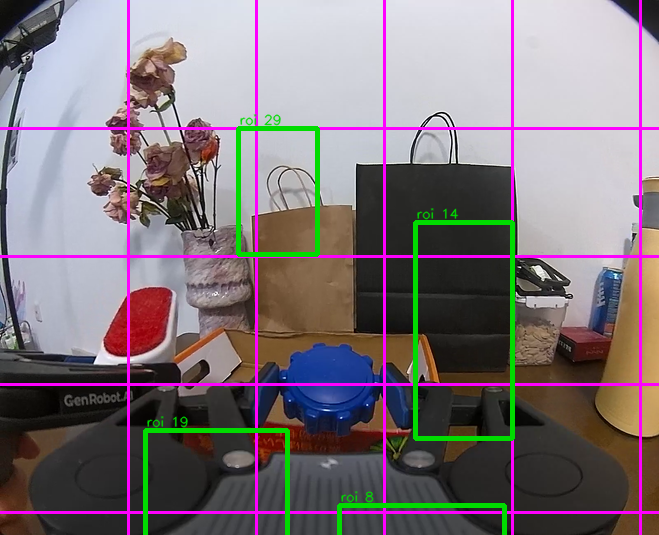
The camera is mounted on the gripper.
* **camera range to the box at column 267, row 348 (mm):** 494
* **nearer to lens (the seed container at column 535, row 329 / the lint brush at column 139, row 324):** lint brush
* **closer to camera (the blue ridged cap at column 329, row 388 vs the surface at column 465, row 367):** blue ridged cap at column 329, row 388
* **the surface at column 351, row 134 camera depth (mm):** 528
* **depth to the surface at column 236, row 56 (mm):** 529
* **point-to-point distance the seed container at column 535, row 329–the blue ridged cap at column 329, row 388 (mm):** 449
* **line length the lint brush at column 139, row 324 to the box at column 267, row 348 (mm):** 315
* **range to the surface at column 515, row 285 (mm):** 411
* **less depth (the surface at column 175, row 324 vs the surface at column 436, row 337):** surface at column 175, row 324
